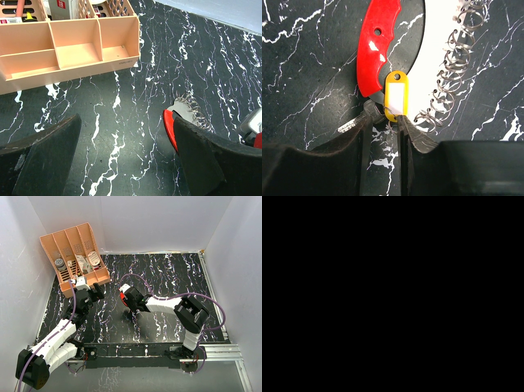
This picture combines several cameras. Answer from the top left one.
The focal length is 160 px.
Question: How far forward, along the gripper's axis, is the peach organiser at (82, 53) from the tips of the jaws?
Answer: About 19.0 cm.

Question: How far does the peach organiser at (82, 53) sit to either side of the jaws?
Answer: Left 9.0 cm.

